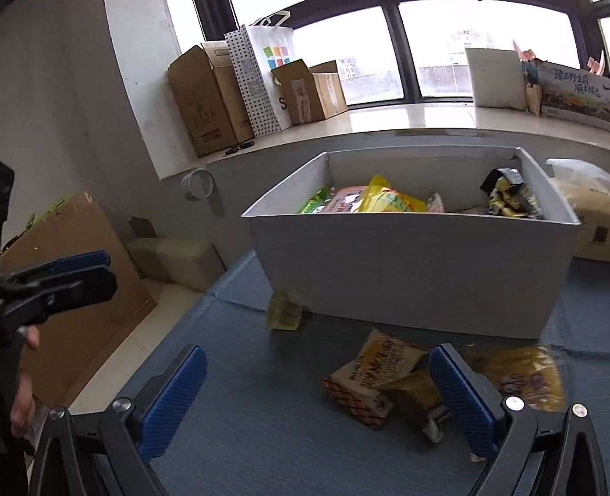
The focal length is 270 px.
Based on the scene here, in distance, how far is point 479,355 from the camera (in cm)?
17.2

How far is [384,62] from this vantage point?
2.558 ft

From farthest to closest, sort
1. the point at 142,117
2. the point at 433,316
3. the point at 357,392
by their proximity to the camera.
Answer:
the point at 142,117 > the point at 433,316 > the point at 357,392

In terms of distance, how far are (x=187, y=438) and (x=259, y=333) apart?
0.456ft

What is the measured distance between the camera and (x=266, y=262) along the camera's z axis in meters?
0.27

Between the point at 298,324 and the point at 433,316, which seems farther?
the point at 298,324

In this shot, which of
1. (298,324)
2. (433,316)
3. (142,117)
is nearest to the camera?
(433,316)

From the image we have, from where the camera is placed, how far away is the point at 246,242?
2.515ft

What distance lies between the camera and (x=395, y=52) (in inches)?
28.31

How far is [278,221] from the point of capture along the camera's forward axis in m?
0.23

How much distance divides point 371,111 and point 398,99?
0.20m

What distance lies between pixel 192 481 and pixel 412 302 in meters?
0.25

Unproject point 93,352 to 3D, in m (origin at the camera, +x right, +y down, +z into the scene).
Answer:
(-0.690, 0.315, 0.620)

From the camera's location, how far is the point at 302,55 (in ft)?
2.88

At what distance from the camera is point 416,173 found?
0.34 meters

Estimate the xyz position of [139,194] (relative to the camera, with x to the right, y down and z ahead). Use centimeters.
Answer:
(-68.3, -23.3, 95.1)

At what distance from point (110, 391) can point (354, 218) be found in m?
0.81

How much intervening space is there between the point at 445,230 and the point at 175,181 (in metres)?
0.82

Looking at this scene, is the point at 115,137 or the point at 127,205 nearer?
the point at 115,137

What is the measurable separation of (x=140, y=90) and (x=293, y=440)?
1030mm

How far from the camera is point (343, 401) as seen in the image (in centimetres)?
18.3

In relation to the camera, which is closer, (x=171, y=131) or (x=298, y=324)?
(x=298, y=324)

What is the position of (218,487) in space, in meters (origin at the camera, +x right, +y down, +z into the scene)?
(-0.072, 0.185, 0.141)
